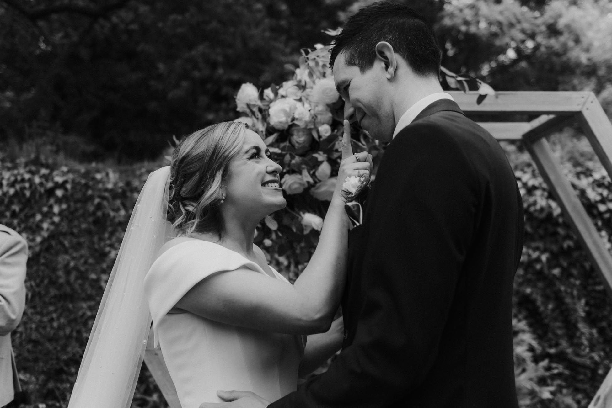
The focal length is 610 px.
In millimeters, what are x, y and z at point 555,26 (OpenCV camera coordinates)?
(4251, -3028, 10328)

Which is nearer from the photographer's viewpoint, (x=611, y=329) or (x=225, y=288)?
(x=225, y=288)

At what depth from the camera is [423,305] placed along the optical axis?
5.11ft

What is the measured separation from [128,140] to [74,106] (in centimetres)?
113

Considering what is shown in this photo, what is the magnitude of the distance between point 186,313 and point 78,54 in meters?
9.93

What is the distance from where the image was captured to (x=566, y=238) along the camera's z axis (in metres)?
5.75

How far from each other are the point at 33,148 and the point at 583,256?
5533 mm

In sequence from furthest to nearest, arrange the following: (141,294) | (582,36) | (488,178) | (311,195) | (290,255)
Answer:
1. (582,36)
2. (290,255)
3. (311,195)
4. (141,294)
5. (488,178)

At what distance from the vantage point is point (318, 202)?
3238mm

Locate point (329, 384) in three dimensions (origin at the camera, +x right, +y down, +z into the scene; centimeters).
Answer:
(6, 49, 163)

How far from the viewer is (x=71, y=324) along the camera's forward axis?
5789 millimetres

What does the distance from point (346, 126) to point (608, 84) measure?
9711mm

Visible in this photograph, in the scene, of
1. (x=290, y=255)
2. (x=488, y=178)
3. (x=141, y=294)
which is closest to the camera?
(x=488, y=178)

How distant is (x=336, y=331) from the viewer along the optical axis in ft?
8.69

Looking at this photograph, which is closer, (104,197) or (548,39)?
(104,197)

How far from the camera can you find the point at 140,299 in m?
2.57

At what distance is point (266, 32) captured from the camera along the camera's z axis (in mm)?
9945

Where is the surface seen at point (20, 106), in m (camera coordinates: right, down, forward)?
(-4.99, -1.71, 10.57)

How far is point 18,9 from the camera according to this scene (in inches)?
408

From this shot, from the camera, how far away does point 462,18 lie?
9.67 m

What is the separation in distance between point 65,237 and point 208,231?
12.8 ft

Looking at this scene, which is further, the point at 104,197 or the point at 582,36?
the point at 582,36

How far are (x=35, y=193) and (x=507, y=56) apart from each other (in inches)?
341
